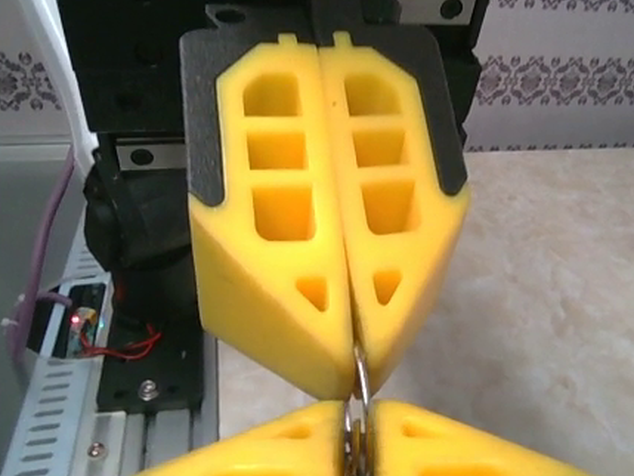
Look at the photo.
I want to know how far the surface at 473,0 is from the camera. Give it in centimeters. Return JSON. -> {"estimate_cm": 14.3}
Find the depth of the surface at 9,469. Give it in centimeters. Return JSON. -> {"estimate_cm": 37.5}
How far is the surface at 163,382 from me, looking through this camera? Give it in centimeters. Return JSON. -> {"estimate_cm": 42.5}
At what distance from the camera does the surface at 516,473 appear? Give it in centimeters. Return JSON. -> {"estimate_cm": 6.7}
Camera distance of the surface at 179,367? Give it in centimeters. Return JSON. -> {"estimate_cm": 43.4}
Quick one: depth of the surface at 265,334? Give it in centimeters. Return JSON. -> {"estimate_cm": 10.2}
